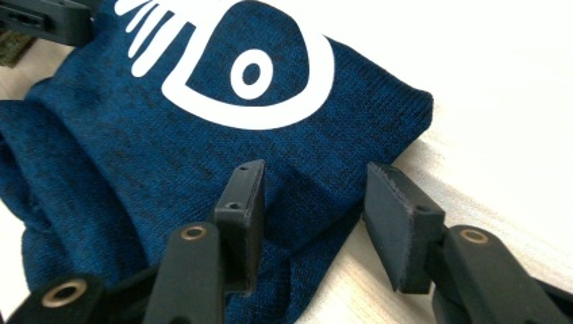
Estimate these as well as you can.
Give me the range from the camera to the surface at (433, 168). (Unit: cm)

12.3

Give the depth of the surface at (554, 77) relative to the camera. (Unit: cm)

11.8

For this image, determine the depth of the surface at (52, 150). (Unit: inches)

7.0

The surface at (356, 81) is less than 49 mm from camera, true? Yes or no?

no

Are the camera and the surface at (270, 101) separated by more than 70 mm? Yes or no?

yes

